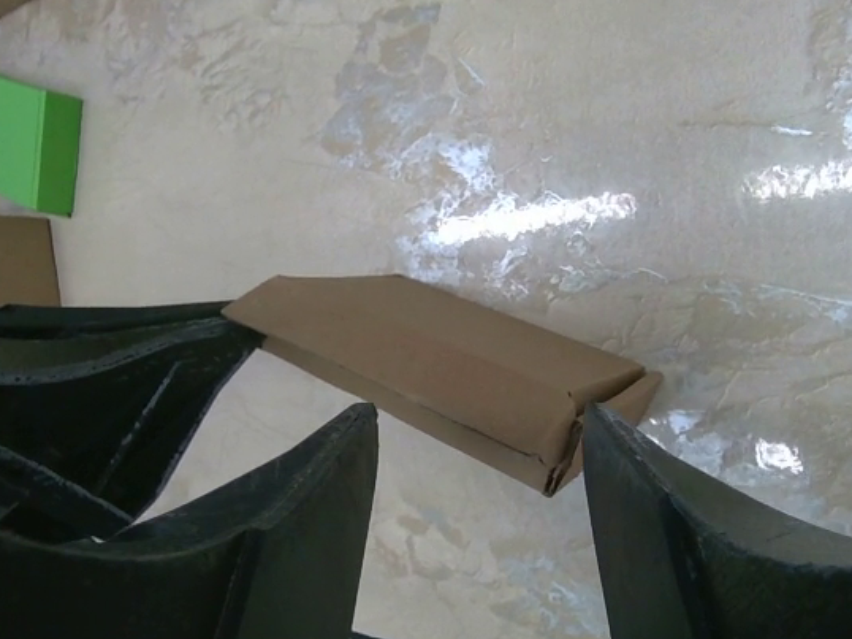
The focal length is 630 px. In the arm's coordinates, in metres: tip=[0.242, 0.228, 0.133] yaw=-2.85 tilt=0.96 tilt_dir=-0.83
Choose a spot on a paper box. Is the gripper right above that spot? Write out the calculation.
Paper box: at (7, 249)
Spot straight below the gripper: (538, 401)
Error right in the image ~ -0.440 m
Error up in the image ~ 0.068 m
Image right, in the arm's axes = (cos(yaw), sin(yaw)) = (cos(-2.85), sin(-2.85)) = (-0.958, -0.287)
Image up, in the arm's axes = (-sin(yaw), cos(yaw)) = (0.287, -0.958)
Move = error right * image right + error up * image up = -0.440 * (-0.958, -0.287) + 0.068 * (0.287, -0.958) = (0.441, 0.061) m
Target = tip + move = (0.242, 0.228) + (0.441, 0.061) = (0.683, 0.289) m
Length of the move = sqrt(0.441**2 + 0.061**2) = 0.445 m
Lined up (within 0.02 m)? 0.445 >= 0.02, so no
